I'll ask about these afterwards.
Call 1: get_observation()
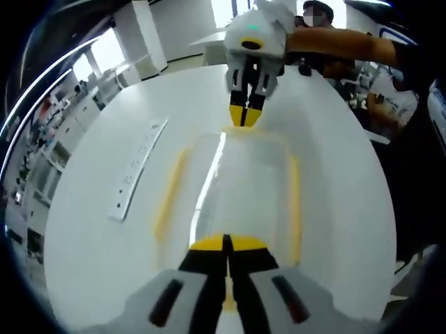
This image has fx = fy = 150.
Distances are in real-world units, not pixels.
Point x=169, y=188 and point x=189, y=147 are 10 cm apart.
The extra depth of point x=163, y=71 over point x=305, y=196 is 305 cm.
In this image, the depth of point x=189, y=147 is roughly 30 cm.
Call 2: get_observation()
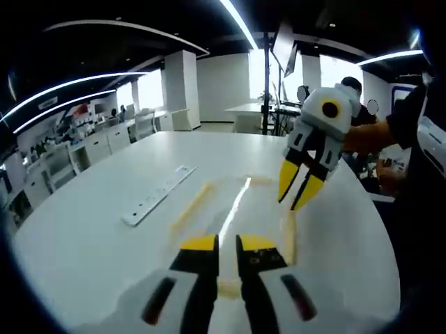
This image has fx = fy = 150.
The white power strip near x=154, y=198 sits 34 cm from the camera.
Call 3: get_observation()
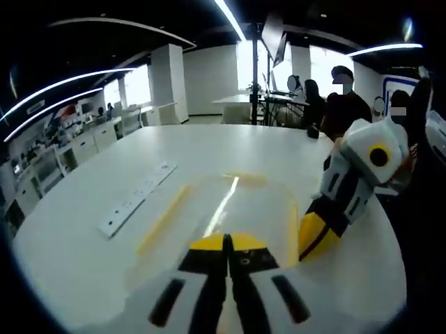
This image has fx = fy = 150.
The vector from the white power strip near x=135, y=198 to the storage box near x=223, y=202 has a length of 21 cm.
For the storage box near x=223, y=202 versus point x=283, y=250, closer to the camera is point x=283, y=250.
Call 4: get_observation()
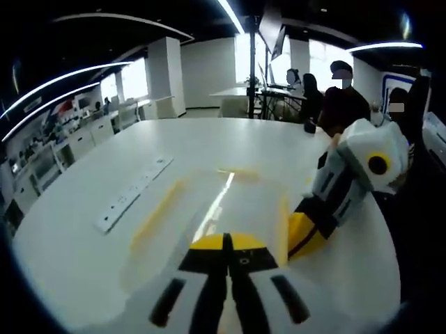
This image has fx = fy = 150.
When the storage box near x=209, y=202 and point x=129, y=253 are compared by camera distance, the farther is the storage box near x=209, y=202.
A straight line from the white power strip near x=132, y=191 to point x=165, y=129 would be 45 cm long.
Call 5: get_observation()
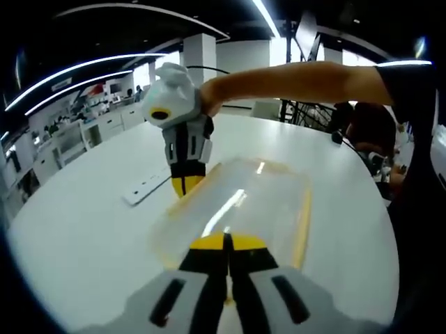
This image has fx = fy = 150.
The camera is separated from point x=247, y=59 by 390 cm.
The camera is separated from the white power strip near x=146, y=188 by 29 cm.
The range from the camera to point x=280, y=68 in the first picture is 16 cm.
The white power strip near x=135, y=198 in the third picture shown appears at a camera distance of 29 cm.
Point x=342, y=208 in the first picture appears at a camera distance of 19 cm.
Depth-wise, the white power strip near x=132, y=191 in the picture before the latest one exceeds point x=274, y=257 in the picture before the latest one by 13 cm.
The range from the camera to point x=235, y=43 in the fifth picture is 372 cm.
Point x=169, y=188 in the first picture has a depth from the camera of 25 cm.
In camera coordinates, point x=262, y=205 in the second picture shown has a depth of 31 cm.
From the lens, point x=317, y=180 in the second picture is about 15 cm away.
